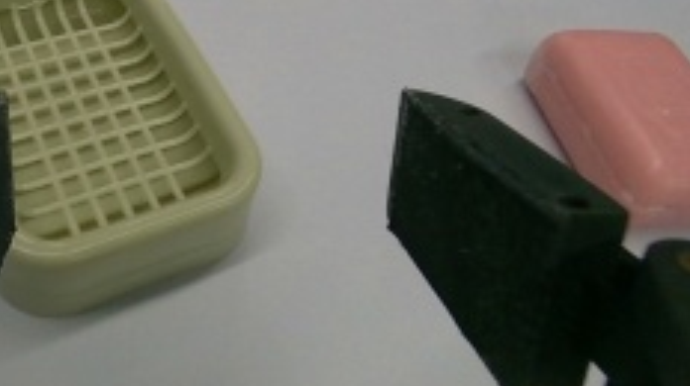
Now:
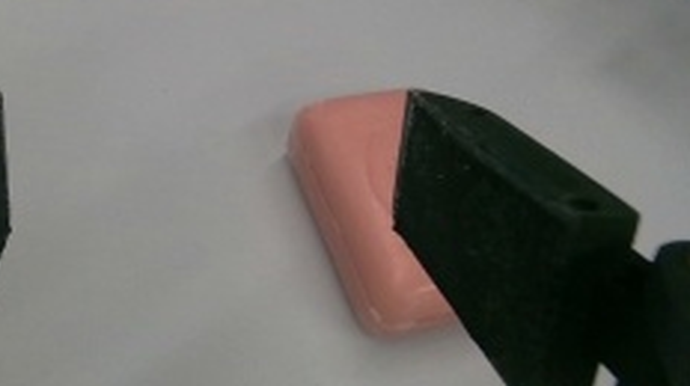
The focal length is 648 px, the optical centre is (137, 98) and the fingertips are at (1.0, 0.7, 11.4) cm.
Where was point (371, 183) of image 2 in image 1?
[620, 95]
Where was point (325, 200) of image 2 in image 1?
[573, 108]
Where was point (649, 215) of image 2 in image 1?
out of view
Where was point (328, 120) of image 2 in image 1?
[576, 45]
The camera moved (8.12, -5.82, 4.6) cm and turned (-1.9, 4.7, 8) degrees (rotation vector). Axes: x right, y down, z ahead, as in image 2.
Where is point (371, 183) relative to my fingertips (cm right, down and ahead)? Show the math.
Match in image 1: (620, 95)
Lens distortion: small
Corrected for the turn = (620, 95) rotated by (1.9, -4.7, -8) degrees = (537, 14)
Parallax in y = 14 - 183 = -169 px
Pixels from centre = 14 - 98 = -84 px
Depth = (focal length · move down - pixels from centre · move ahead) / parallax = (648 · (-5.82) - (-84) · 4.6) / (-169) = (-3771.36 - (-386.4)) / (-169) = -3384.96 / (-169) = 20.0 cm
Right of the camera = (x - centre x) · depth / focal length = (371 - 137) · 20.0 / 648 = 7.2 cm
Down from the camera = (y - centre y) · depth / focal length = (183 - 98) · 20.0 / 648 = 2.6 cm
From the fingertips = (right, down, depth) - fingertips = (7.2, 2.6, 20.0) - (1.0, 0.7, 11.4) = (6.2, 1.9, 8.6) cm
Would the fingertips close on that exact spot? no
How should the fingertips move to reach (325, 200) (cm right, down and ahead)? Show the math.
Match in image 1: (573, 108)
Lens distortion: small
Corrected for the turn = (573, 108) rotated by (1.9, -4.7, -8) degrees = (496, 32)
Parallax in x = 496 - 325 = 171 px
Pixels from centre = 496 - 137 = 359 px
Depth = (focal length · move right - pixels from centre · move ahead) / parallax = (648 · 8.12 - 359 · 4.6) / 171 = (5261.76 - 1651.4) / 171 = 3610.36 / 171 = 21.1 cm
Right of the camera = (x - centre x) · depth / focal length = (325 - 137) · 21.1 / 648 = 6.1 cm
Down from the camera = (y - centre y) · depth / focal length = (200 - 98) · 21.1 / 648 = 3.3 cm
From the fingertips = (right, down, depth) - fingertips = (6.1, 3.3, 21.1) - (1.0, 0.7, 11.4) = (5.1, 2.6, 9.7) cm
Would the fingertips close on that exact spot? no
